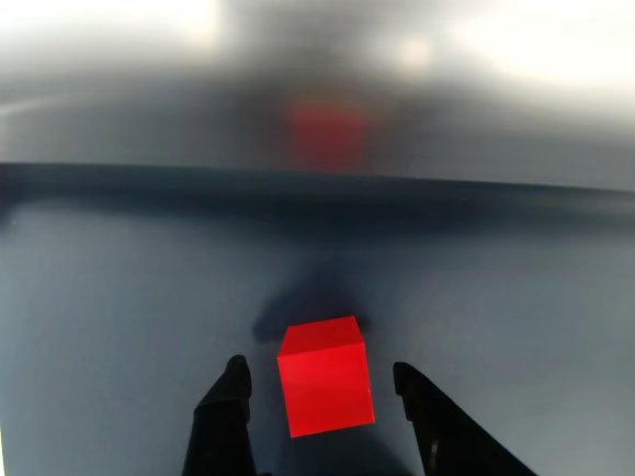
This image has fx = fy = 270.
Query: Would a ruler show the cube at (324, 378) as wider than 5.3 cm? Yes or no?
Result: No
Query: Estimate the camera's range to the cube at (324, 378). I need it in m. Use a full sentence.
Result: In camera coordinates, the cube at (324, 378) has a depth of 0.103 m.
